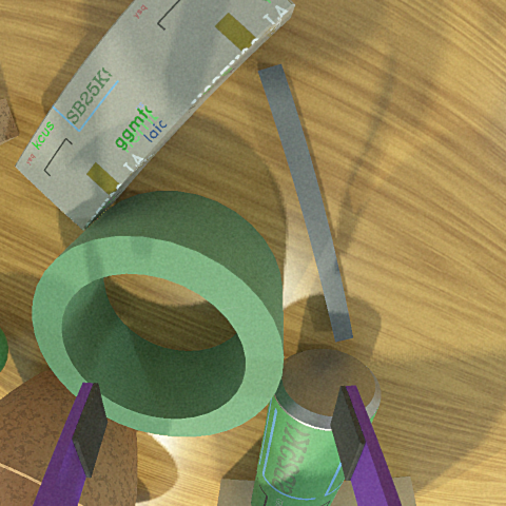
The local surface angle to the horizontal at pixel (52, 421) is 79 deg.
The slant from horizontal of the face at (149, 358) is 90 deg.
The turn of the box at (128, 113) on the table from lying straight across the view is 44 deg.
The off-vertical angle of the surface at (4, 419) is 9 deg.
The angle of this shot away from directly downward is 27 deg.
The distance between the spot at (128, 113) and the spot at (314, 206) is 8.0 cm.
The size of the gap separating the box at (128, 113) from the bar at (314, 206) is 0.6 cm.
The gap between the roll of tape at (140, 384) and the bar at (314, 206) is 1.7 cm.
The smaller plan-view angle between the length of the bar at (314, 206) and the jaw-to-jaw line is 70 deg.
